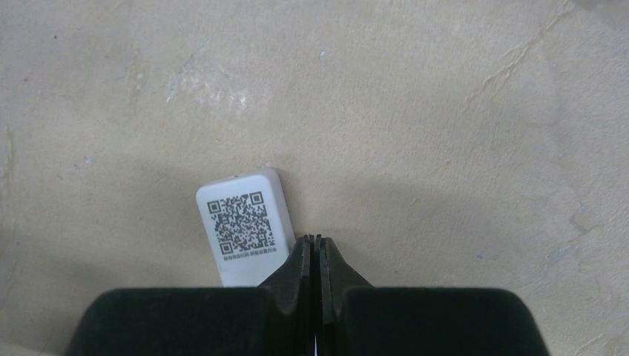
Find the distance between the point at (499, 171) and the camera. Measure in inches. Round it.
6
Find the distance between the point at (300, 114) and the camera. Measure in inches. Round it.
6
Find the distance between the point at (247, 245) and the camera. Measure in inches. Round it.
6
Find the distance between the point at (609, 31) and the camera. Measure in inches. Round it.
5
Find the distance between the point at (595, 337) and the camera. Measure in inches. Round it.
7
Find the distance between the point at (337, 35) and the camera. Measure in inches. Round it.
6
